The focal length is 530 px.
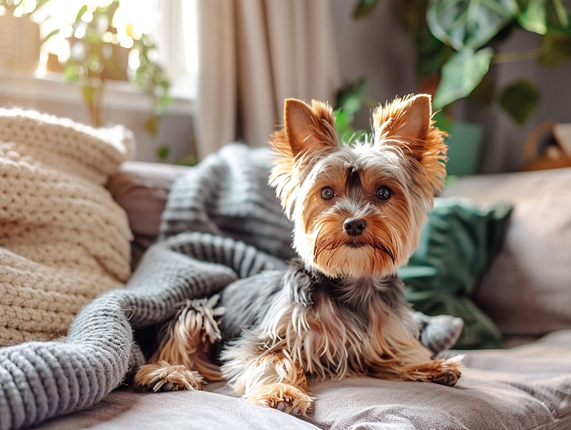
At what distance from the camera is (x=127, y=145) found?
199cm

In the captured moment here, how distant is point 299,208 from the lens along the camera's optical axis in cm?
137

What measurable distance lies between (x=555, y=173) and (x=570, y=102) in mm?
1570

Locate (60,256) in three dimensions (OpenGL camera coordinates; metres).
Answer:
(-0.63, -0.12, -1.50)

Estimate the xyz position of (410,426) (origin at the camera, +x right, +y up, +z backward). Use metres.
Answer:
(0.24, -0.41, -1.02)

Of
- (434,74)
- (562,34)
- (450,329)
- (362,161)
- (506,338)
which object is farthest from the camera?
(434,74)

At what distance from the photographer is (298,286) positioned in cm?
134

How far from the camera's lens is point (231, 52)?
283 centimetres

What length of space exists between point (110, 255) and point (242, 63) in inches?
64.2

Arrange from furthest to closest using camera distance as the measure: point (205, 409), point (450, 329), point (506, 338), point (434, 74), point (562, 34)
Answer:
point (434, 74) > point (562, 34) > point (506, 338) > point (450, 329) > point (205, 409)

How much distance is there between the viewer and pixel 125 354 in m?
1.16

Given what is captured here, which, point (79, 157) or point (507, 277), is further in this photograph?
point (507, 277)

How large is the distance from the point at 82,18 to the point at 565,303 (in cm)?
242

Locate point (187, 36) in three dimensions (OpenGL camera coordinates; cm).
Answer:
(-56, 101, -300)

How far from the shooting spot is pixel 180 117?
2.99 meters

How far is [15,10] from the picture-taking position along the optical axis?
2.25 metres

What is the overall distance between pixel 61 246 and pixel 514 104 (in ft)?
8.89

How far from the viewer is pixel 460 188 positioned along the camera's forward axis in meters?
2.74

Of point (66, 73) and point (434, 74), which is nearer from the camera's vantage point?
point (66, 73)

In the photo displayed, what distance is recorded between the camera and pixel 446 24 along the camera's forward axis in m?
2.95

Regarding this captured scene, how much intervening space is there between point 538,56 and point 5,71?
2.90 metres

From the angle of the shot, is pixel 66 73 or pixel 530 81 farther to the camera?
pixel 530 81

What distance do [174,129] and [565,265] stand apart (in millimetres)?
2047
